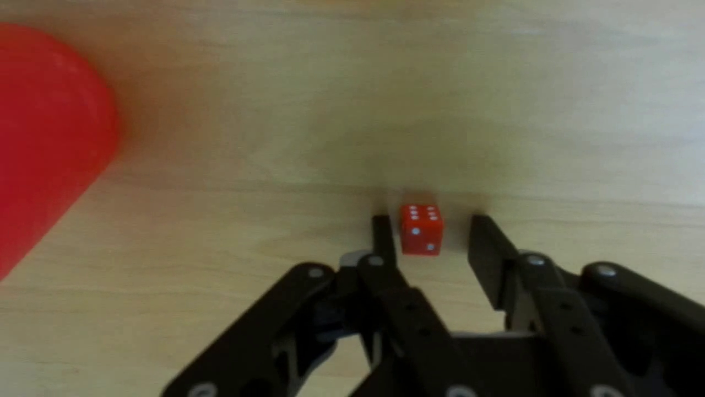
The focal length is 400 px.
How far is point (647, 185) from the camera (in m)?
0.162
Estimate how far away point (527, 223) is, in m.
0.172
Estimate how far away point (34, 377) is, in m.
0.221
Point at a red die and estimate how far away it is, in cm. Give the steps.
Location: (421, 230)
Opposite edges: (421, 204), (421, 254)
Size in the image = 254 − 204 = 50 px
Actual size ≈ 2.0 cm
Distance from the camera = focal length × actual size ÷ size in the image = 400 × 2.0 ÷ 50 = 16.0 cm
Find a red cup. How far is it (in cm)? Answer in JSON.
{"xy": [49, 138], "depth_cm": 10.9}
